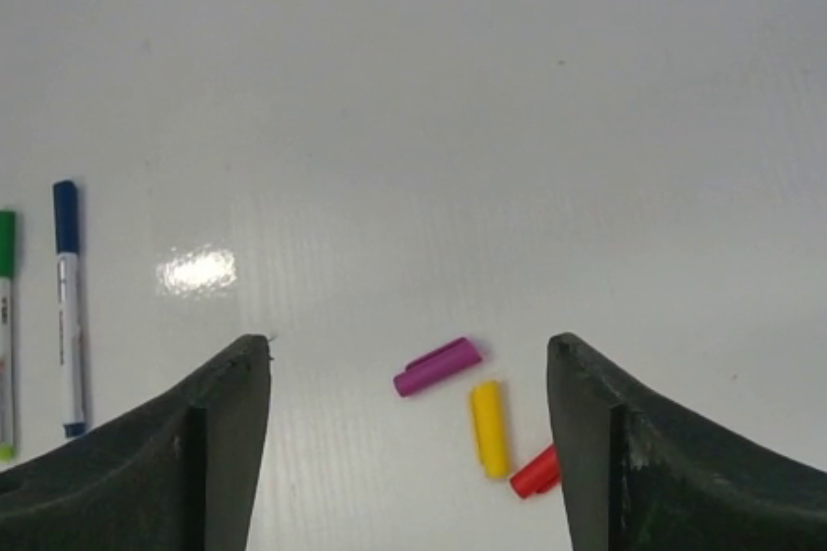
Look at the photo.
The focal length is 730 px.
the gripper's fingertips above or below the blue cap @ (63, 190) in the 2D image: below
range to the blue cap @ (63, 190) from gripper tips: 32.7 cm
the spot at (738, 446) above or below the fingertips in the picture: below
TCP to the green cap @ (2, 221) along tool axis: 20.1 cm
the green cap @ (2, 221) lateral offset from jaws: 23.3 cm to the left
